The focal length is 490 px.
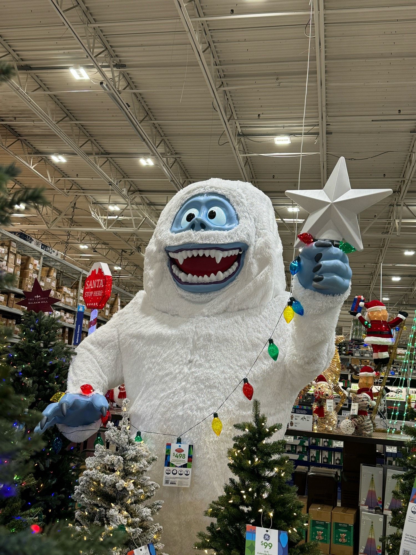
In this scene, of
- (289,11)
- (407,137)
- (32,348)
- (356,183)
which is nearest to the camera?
(32,348)

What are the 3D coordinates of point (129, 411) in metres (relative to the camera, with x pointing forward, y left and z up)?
(2.35, 0.37, -0.64)

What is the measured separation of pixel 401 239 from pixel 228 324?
10.1 meters

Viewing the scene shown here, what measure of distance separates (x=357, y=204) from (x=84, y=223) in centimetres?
1220

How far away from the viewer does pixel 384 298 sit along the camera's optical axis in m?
16.7

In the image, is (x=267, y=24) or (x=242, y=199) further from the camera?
(x=267, y=24)

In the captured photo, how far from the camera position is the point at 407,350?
143 inches

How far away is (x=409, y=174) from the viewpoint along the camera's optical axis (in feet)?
26.3

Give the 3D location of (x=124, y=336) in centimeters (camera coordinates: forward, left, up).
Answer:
(253, 43, -30)

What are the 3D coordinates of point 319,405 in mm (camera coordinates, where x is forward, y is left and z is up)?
(4199, -950, -1090)

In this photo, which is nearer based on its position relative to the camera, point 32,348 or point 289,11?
point 32,348

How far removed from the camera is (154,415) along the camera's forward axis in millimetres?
2238

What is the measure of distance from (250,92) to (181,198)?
4754mm

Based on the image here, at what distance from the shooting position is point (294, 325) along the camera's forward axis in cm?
211

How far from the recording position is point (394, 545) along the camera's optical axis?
74.9 inches

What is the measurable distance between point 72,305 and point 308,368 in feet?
17.5

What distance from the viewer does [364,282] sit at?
50.2 ft

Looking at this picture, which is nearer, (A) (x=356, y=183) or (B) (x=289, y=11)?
(B) (x=289, y=11)

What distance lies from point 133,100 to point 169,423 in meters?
5.94

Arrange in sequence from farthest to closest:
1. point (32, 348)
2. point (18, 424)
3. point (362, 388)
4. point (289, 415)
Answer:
point (362, 388) > point (32, 348) > point (289, 415) > point (18, 424)

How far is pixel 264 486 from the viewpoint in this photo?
155cm

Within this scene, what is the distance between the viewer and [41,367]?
2.90 m

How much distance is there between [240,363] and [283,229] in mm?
9631
